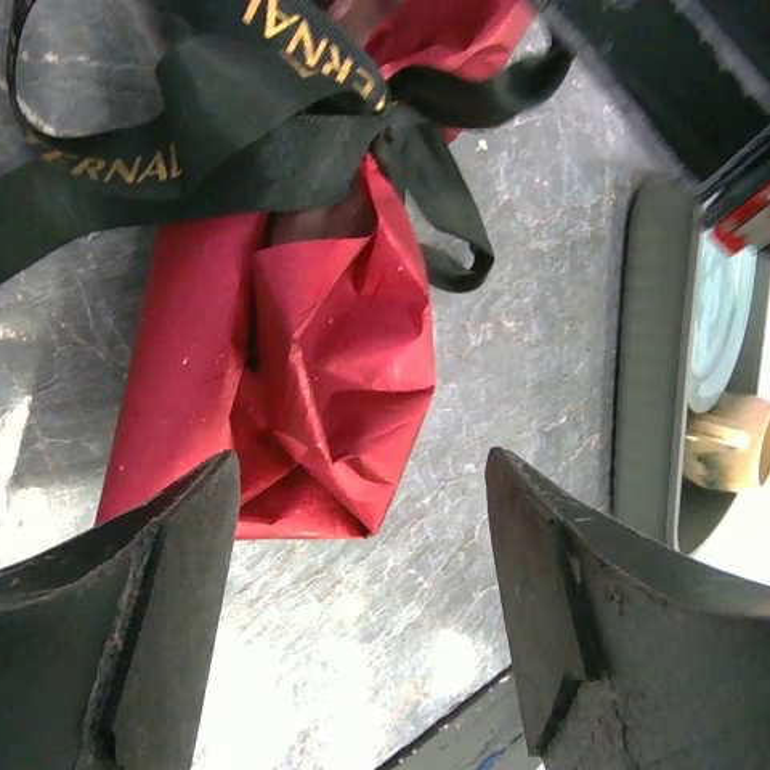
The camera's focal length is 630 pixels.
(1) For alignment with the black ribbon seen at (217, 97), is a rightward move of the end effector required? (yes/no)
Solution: No.
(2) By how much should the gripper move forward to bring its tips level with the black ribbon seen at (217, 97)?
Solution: 2.5in.
